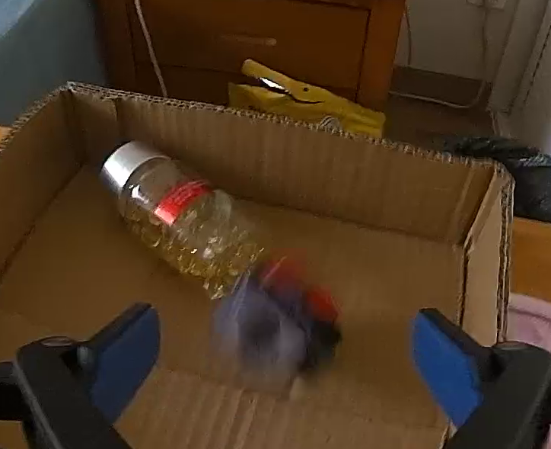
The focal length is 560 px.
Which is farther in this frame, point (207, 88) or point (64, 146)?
point (207, 88)

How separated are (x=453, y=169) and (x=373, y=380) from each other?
0.108 metres

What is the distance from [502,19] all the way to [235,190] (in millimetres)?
1016

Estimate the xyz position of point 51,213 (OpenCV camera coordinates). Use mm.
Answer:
(-131, -5, 313)

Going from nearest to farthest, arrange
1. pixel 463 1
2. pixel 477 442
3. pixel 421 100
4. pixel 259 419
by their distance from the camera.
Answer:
pixel 477 442 < pixel 259 419 < pixel 463 1 < pixel 421 100

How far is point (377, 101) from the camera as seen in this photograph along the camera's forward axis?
861 millimetres

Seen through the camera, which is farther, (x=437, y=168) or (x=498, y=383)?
(x=437, y=168)

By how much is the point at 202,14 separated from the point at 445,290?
637 millimetres

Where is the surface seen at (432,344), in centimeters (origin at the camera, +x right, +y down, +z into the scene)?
(3.4, 2.7, 11.9)

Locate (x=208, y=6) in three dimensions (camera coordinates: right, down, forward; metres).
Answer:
(-0.099, -0.313, 0.775)

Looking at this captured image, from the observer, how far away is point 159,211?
0.271m

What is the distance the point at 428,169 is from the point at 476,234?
0.144 ft

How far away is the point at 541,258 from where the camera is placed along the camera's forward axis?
316mm

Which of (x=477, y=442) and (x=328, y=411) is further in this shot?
(x=328, y=411)

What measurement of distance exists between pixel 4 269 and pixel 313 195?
17.5 centimetres

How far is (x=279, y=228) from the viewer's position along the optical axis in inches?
12.17

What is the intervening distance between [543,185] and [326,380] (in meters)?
0.676

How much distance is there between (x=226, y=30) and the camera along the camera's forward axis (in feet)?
2.632

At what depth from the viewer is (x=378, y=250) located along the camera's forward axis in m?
0.302

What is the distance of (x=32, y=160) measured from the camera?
11.38 inches

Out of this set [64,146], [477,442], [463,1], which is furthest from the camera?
[463,1]

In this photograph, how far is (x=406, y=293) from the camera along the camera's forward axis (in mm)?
284

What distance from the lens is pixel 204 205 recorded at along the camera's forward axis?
0.266 m
